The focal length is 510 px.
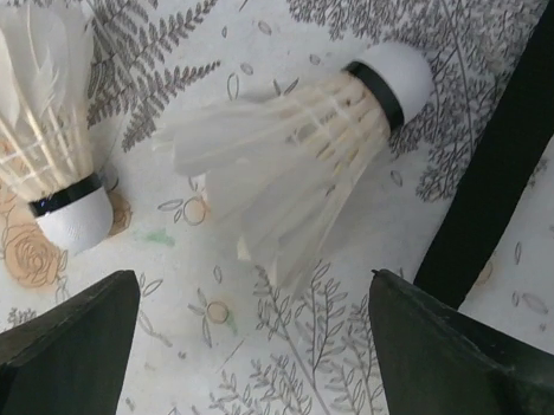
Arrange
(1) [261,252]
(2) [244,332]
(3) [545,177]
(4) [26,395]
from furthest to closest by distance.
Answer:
(2) [244,332], (3) [545,177], (1) [261,252], (4) [26,395]

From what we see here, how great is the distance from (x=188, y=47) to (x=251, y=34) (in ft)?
0.078

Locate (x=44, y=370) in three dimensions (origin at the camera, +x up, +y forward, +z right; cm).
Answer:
(-2.8, 8.5, -4.0)

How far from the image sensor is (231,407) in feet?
0.638

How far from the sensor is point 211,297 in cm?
19.3

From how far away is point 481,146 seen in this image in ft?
0.560

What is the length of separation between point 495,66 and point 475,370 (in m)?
0.123

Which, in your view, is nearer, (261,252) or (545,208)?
(261,252)

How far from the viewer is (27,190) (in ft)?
0.556

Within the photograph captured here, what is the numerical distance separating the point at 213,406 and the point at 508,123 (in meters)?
0.146

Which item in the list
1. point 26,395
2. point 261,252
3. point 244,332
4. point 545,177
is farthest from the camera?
point 244,332

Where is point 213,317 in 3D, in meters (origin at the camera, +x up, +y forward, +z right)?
(-0.042, 0.193, -0.024)

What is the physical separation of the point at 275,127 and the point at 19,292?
137mm

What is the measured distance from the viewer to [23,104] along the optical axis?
155 millimetres

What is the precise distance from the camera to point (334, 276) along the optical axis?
0.607ft

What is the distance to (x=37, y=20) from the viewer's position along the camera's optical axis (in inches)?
5.88

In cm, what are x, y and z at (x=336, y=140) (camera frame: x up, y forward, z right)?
(1.9, 14.8, 1.7)

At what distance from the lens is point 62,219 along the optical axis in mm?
174

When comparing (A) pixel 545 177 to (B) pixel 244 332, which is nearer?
(A) pixel 545 177

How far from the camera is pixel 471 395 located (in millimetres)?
81

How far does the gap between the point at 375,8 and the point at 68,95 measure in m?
0.107

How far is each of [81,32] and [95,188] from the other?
0.053 m

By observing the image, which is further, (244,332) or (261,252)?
(244,332)
